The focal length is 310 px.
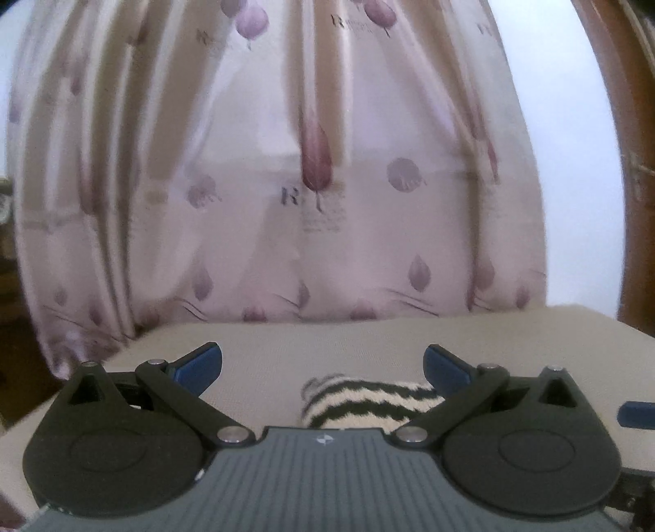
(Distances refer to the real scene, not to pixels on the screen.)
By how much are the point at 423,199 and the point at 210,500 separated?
67.8 cm

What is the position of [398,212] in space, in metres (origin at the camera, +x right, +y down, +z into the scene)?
(0.161, -0.131, 0.649)

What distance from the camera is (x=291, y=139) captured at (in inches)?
24.57

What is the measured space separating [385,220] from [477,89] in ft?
1.267

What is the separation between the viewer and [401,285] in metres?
0.683

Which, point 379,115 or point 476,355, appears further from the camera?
point 379,115

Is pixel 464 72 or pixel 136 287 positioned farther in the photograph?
pixel 136 287

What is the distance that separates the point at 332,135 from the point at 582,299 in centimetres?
83.1

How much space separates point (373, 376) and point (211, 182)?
21.75 inches

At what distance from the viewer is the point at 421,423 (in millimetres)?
64

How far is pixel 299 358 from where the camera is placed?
0.495 m

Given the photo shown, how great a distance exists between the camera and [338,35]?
0.544 meters

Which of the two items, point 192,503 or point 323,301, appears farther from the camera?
point 323,301

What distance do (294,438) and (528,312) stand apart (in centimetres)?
77.3

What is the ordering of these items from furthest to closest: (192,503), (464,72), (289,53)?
1. (289,53)
2. (464,72)
3. (192,503)

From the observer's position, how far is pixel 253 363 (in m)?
0.482

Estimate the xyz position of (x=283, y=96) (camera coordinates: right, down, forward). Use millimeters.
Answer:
(-95, -405, 617)

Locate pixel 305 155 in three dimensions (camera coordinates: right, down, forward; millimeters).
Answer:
(-37, -230, 574)

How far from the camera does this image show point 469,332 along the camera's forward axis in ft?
1.839

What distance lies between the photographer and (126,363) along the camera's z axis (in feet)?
1.495

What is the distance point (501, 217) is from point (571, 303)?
0.369m

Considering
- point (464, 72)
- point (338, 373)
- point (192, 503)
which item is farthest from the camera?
point (464, 72)

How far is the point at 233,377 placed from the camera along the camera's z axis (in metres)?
0.432
